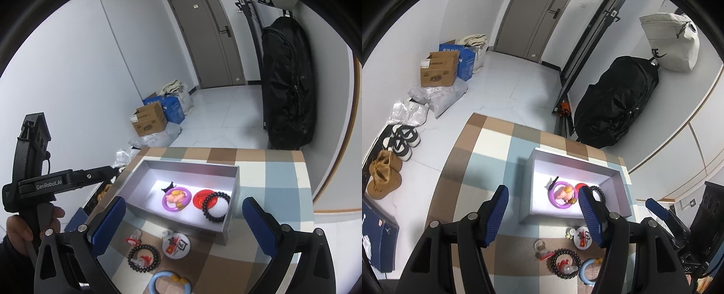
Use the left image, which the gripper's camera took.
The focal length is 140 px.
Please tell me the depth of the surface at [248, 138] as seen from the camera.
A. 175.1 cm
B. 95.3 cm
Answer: B. 95.3 cm
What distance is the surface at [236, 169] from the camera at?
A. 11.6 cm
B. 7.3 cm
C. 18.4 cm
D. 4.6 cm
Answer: C. 18.4 cm
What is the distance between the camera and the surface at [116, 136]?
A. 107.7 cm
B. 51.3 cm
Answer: A. 107.7 cm
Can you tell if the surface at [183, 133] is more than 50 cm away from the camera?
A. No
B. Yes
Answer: B. Yes
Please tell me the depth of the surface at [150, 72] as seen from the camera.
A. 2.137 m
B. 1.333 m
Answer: B. 1.333 m
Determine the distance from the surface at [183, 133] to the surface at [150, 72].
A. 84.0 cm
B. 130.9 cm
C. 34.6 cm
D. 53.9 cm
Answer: A. 84.0 cm
